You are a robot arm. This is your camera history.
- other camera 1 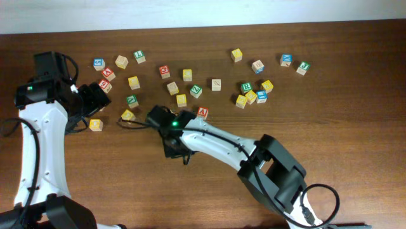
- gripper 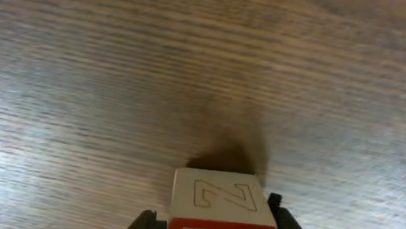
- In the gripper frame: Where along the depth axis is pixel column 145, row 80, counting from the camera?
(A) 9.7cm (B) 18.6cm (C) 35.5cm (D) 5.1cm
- A
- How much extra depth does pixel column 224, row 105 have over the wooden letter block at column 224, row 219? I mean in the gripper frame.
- 2.5cm
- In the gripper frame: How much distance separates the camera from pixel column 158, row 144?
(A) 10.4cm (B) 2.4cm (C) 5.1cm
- A
